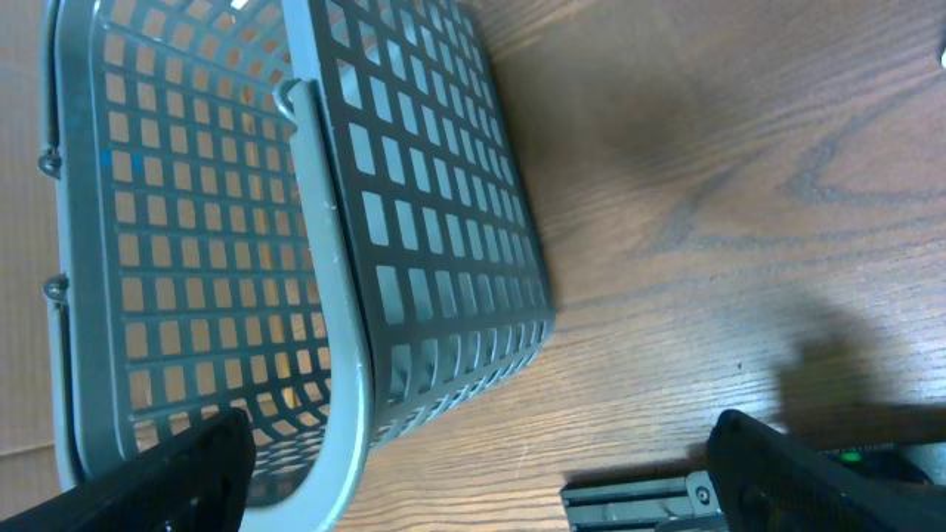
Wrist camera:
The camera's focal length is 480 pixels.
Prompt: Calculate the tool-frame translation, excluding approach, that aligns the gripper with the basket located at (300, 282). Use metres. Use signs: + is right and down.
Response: -0.155, 0.127

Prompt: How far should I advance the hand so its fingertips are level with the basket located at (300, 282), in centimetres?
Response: 30.3

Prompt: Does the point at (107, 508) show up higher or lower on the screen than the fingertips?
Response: lower

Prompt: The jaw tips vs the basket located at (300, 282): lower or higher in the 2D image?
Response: lower

